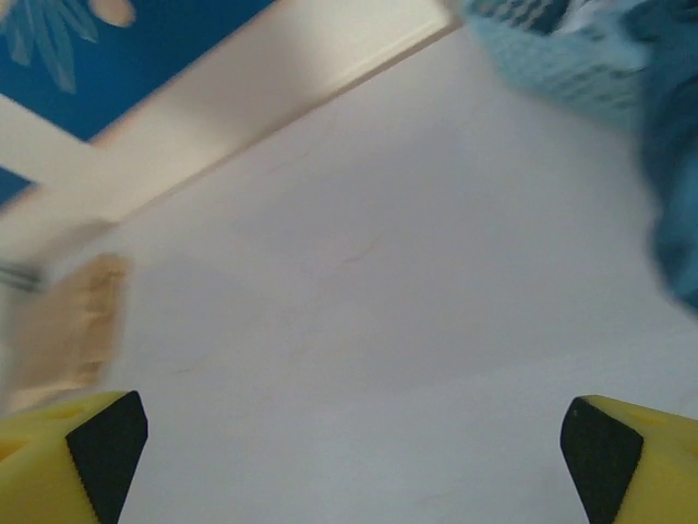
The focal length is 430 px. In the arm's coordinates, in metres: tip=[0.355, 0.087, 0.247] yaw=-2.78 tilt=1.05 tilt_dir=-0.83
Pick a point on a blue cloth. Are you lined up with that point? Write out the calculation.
Blue cloth: at (665, 24)
Where the gripper would land if lowered straight down: (548, 457)
Error right in the picture ≈ 0.120 m
Error up in the picture ≈ 0.218 m
Picture right, in the arm's axes = (cos(yaw), sin(yaw)) = (cos(-2.78), sin(-2.78)) = (-0.935, -0.354)
Picture up, in the arm's axes = (-sin(yaw), cos(yaw)) = (0.354, -0.935)
Move = error right × picture right + error up × picture up = 0.120 × (-0.935, -0.354) + 0.218 × (0.354, -0.935) = (-0.035, -0.246) m
Target = tip + move = (0.355, 0.087) + (-0.035, -0.246) = (0.320, -0.159) m
Distance to move = √((-0.035)² + (-0.246)²) = 0.248 m
Lined up (within 0.02 m)? 0.248 ≥ 0.02, so no
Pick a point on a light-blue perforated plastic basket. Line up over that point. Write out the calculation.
Light-blue perforated plastic basket: at (587, 75)
Where the gripper would land if lowered straight down: (548, 457)
Error right in the picture ≈ 0.081 m
Error up in the picture ≈ 0.239 m
Picture right, in the arm's axes = (cos(yaw), sin(yaw)) = (cos(-2.78), sin(-2.78)) = (-0.935, -0.354)
Picture up, in the arm's axes = (-sin(yaw), cos(yaw)) = (0.354, -0.935)
Move = error right × picture right + error up × picture up = 0.081 × (-0.935, -0.354) + 0.239 × (0.354, -0.935) = (0.009, -0.252) m
Target = tip + move = (0.355, 0.087) + (0.009, -0.252) = (0.364, -0.165) m
Distance to move = √(0.009² + (-0.252)²) = 0.252 m
Lined up before moving (within 0.02 m)? 0.252 ≥ 0.02, so no
